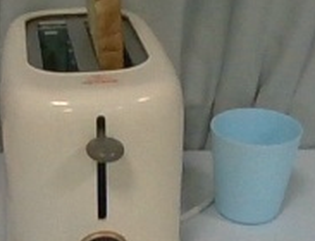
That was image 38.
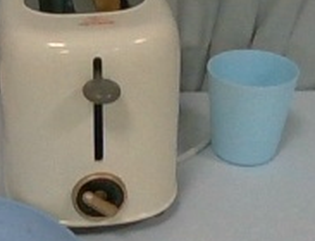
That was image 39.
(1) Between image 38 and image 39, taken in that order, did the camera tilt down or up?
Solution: down
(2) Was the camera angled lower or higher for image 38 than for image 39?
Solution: higher
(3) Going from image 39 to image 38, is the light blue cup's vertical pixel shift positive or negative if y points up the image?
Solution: negative
